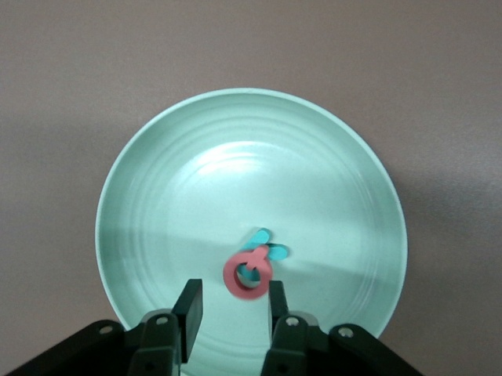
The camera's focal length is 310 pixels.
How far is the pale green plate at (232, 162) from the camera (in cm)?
19.8
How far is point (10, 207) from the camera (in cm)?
24.1
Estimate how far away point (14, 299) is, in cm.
24.9
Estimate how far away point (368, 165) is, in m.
0.179
